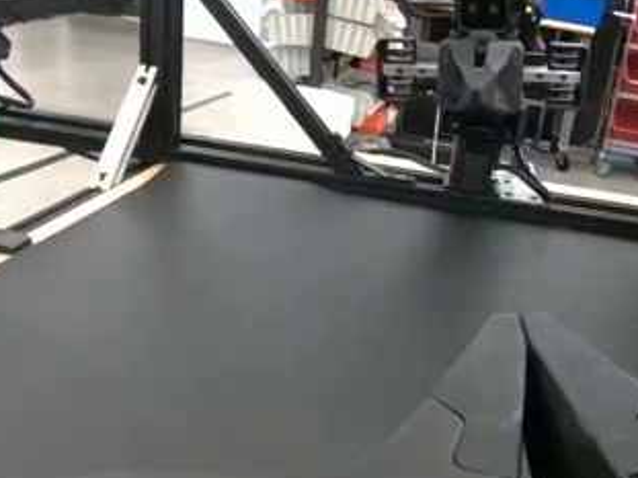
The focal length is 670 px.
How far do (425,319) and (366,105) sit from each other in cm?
240.7

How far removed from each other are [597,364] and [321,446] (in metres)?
0.300

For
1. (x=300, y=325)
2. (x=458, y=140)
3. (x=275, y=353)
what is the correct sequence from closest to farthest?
(x=275, y=353) → (x=300, y=325) → (x=458, y=140)

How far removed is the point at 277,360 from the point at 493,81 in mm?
266

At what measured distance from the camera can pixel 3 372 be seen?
41.2cm

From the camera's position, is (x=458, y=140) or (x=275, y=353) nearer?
(x=275, y=353)

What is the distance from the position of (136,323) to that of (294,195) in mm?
290

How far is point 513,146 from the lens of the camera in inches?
28.29

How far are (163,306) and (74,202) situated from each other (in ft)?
0.708

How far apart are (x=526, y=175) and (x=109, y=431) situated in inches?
21.03

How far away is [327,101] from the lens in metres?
2.459

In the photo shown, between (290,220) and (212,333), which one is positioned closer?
(212,333)

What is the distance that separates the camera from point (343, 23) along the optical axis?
8.661ft

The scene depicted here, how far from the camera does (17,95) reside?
86.8 centimetres

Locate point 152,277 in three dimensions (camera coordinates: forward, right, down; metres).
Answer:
(0.530, -0.120, 0.029)

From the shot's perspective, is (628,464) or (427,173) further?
(427,173)

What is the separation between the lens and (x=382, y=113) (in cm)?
313.8

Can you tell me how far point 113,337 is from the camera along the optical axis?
1.482 feet

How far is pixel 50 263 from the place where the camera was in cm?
54.0

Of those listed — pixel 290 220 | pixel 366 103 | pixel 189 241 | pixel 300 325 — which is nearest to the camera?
pixel 300 325

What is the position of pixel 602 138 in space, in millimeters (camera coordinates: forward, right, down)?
(3690, 1663, -595)

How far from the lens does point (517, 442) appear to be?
6.2cm

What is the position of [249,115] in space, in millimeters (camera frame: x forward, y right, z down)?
(2443, -234, -437)
